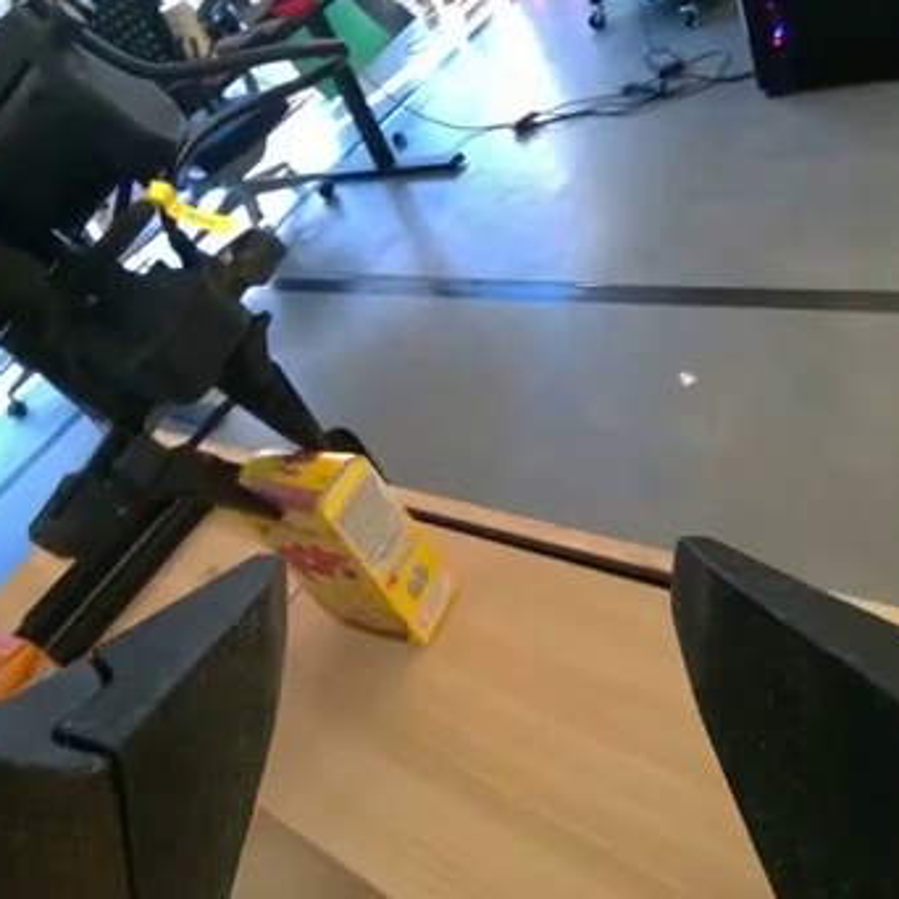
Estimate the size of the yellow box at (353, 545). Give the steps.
Physical size ≈ 13.6 cm
Endpoints: (280, 455), (429, 639)
Apparent size = √((429 - 280)² + (639 - 455)²) = 237 px
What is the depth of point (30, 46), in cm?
32.2
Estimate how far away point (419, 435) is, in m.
2.207
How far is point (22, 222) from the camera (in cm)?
35.2
